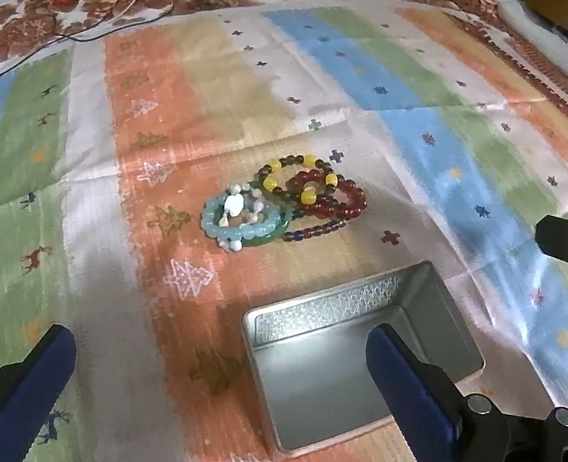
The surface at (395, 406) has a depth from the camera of 9.3cm.
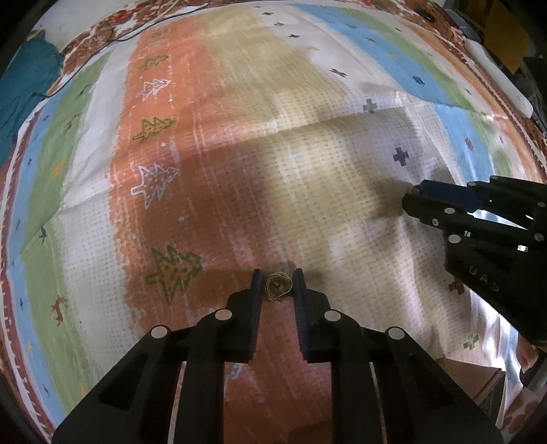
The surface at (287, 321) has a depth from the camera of 11.5cm.
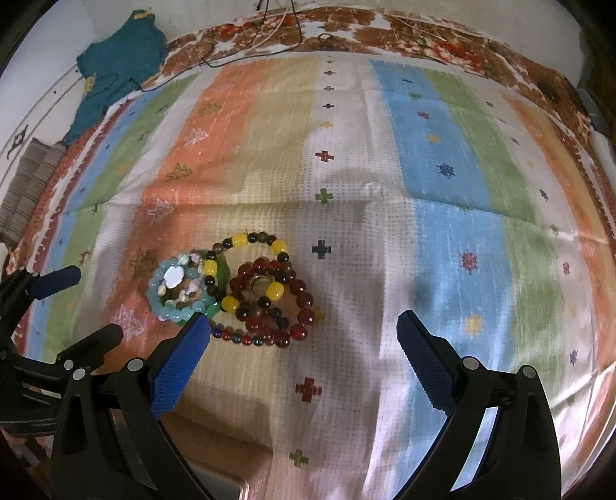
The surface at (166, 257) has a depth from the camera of 21.5cm.
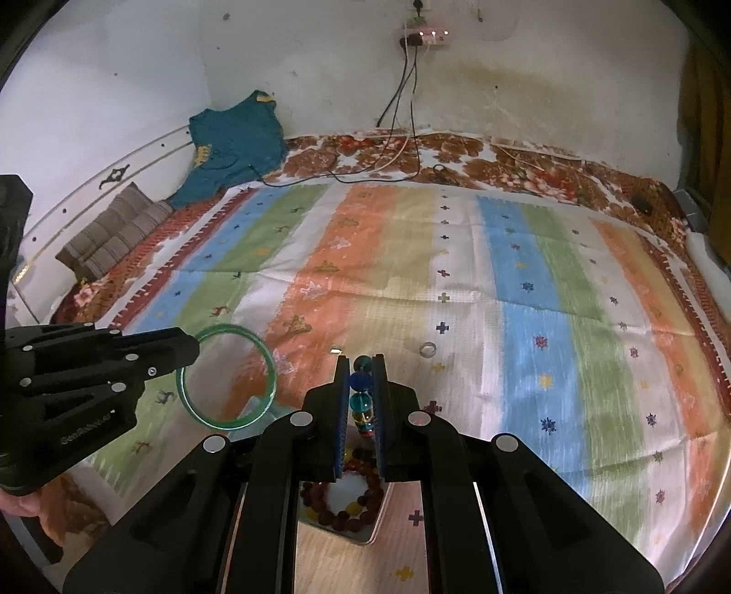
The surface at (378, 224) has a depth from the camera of 54.9cm.
